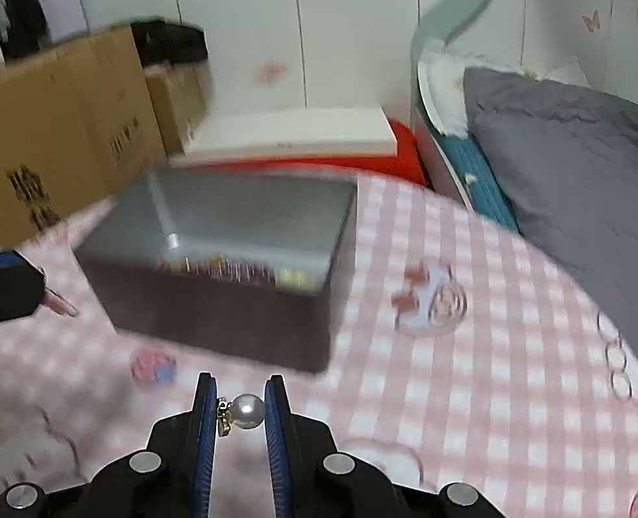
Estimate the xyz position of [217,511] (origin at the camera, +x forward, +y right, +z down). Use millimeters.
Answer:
(150, -40, 112)

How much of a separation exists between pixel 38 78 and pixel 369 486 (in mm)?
827

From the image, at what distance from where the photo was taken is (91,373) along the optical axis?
0.205 metres

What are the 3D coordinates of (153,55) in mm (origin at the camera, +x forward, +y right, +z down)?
(959, -433, -581)

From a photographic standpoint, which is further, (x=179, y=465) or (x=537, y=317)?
(x=537, y=317)

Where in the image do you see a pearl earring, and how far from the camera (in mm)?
[247,411], 125 mm

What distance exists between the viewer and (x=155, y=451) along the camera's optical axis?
78mm

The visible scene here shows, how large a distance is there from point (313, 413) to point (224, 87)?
1.350 metres

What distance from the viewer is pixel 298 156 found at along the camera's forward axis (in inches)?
45.19

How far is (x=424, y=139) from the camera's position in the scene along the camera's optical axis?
4.054 feet

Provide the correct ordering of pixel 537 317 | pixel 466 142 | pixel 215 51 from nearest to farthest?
pixel 537 317 → pixel 466 142 → pixel 215 51

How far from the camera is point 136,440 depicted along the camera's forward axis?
17.5 cm

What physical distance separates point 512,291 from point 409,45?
122.6 centimetres

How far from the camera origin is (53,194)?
2.498 ft

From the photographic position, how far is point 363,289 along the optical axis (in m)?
0.256

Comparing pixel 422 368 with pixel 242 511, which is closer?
pixel 242 511

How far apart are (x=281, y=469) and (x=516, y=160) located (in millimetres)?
915

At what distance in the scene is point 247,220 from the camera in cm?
26.9

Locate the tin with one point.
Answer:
[239,267]
